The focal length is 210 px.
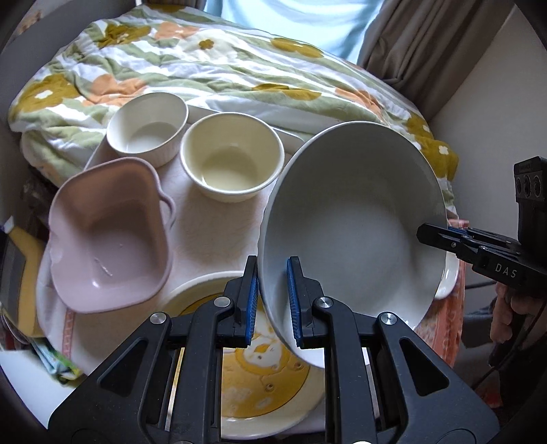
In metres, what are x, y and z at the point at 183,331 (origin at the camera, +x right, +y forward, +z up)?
(-0.034, 0.064, -0.045)

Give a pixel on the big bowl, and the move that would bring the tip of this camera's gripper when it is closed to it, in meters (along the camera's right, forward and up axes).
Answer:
[355, 218], offset (0.060, 0.017, 0.029)

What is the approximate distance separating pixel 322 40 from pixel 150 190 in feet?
4.346

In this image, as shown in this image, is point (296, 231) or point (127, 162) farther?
point (127, 162)

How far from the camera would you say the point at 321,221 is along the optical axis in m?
0.137

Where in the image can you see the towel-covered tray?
(212,232)

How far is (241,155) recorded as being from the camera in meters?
0.263

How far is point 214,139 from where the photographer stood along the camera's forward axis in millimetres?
242

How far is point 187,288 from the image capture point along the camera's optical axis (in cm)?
16.8

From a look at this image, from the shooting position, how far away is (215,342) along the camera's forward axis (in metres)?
0.059

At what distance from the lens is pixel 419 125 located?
78.9cm

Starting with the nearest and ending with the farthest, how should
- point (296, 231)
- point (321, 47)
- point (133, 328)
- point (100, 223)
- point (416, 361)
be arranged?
point (416, 361) < point (296, 231) < point (133, 328) < point (100, 223) < point (321, 47)

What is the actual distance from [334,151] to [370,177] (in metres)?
0.042

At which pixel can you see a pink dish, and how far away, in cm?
(109, 235), 19.1 cm

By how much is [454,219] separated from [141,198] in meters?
0.535

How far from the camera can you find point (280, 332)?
0.100m

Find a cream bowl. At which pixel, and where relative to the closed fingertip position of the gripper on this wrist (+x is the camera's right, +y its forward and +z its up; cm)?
[232,157], offset (-5.3, 13.2, 10.4)

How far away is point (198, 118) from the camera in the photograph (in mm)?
259

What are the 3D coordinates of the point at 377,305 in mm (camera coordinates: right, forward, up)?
(82, 140, -75)

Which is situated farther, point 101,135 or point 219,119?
point 101,135

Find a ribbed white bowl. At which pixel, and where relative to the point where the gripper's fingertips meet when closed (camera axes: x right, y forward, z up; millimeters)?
(147, 126), offset (-182, 116, 156)

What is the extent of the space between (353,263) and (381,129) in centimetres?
10.0

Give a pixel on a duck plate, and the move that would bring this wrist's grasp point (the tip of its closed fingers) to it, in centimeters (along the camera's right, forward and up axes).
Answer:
[259, 372], offset (-1.4, 3.9, -13.2)
